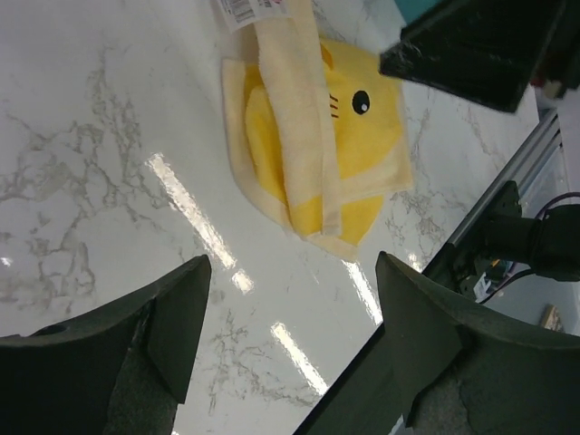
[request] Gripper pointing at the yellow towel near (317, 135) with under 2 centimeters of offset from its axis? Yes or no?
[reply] No.
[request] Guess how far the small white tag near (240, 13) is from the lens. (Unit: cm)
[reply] 23.2 centimeters.
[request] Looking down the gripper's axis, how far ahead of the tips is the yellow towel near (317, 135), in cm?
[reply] 13.4 centimeters.
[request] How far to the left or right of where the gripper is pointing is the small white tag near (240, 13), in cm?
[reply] Left 3.4 centimeters.
